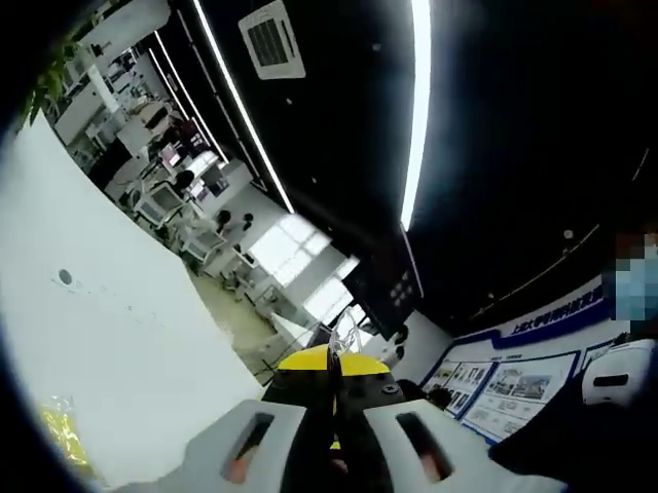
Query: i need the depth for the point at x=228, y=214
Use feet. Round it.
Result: About 9ft
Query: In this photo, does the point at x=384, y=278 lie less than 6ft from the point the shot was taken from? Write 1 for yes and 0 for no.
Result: 1
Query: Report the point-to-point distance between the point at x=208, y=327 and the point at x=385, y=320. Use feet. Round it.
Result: About 3ft
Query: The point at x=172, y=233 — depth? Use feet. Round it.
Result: About 9ft
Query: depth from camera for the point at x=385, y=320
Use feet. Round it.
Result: About 3ft
